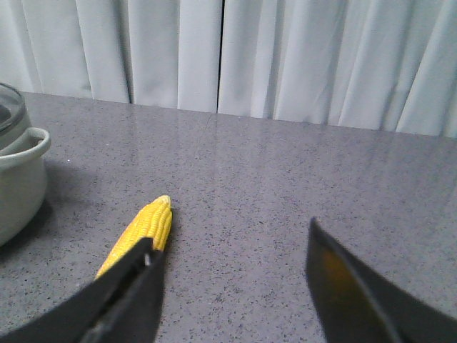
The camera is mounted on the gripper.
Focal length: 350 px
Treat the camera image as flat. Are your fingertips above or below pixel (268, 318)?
Above
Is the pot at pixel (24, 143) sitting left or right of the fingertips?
Left
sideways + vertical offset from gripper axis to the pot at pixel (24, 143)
22.0 cm to the left / 4.2 cm down
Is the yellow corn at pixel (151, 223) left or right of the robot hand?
Left
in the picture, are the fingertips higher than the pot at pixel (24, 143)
No
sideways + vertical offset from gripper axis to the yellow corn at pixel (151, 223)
8.7 cm to the left / 12.7 cm down
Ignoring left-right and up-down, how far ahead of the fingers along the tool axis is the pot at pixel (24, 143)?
Around 26.2 cm
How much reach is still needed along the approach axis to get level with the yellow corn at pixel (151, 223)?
Around 24.2 cm
